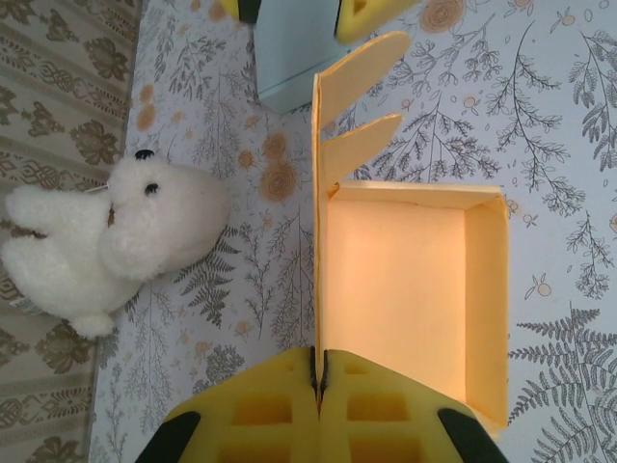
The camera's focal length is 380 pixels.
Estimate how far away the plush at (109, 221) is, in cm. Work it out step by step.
Real span ≈ 20.3 cm
Edges: (22, 293), (179, 166)
Span in pixels = sqrt((179 - 22)^2 + (293 - 166)^2) = 202 px
Distance from the camera = focal length * real span / span in pixels = 380 * 20.3 / 202 = 38.2 cm
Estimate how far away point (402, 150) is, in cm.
33.3
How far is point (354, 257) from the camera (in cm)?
22.3
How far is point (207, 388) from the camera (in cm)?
38.6
